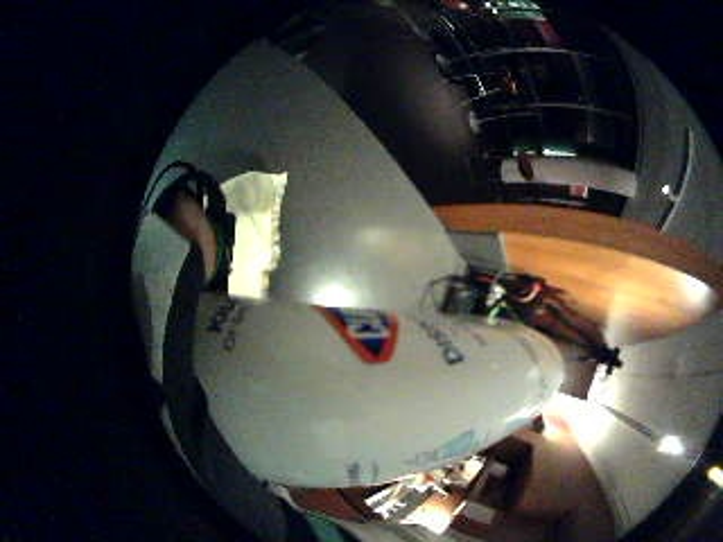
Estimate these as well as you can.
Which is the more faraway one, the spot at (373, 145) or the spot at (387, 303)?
The spot at (387, 303).

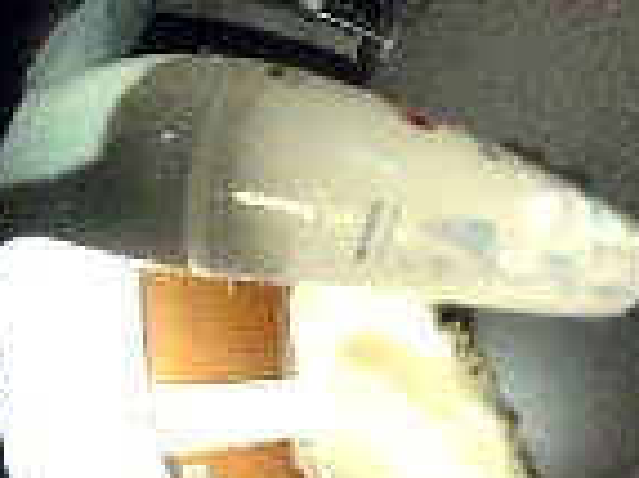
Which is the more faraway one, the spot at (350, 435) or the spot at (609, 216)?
The spot at (350, 435).

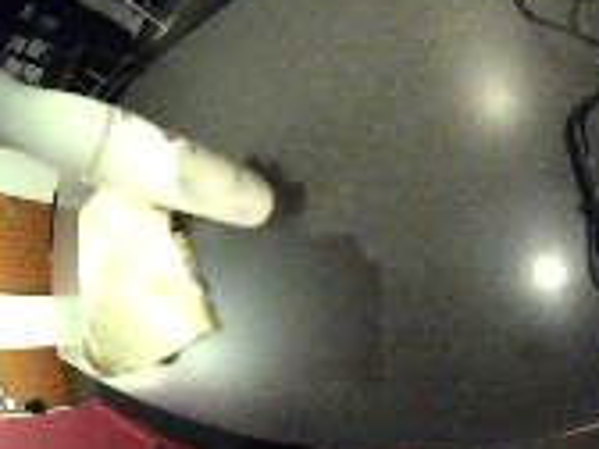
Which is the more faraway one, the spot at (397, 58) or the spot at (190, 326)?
The spot at (190, 326).

